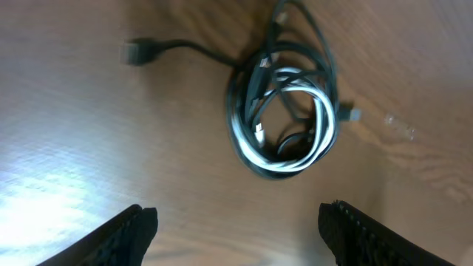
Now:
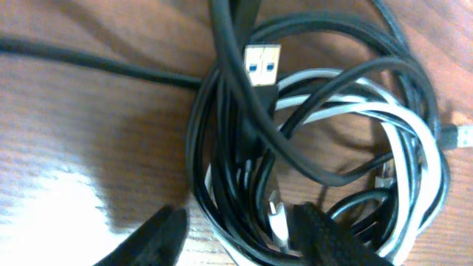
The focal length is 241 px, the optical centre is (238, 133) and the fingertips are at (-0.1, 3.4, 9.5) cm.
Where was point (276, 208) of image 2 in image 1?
[259, 130]
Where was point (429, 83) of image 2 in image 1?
[336, 87]
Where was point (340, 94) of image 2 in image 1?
[297, 82]
